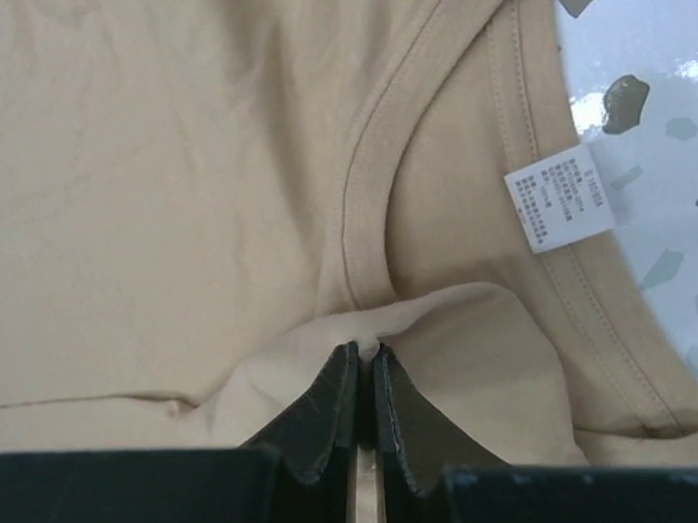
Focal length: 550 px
Length of the straight line joining the point at column 655, row 96 and the point at column 628, row 117? In inches, please.
around 0.4 inches
Where along the depth axis is the point at column 91, row 11, counting from the camera? In inches, please.
around 11.0 inches
If I'm looking through this camera, how far away is the point at column 427, row 297? In inches, please.
around 7.1 inches
Could you estimate how far the point at column 655, row 96 is from the camera? In inches, please.
around 6.9 inches
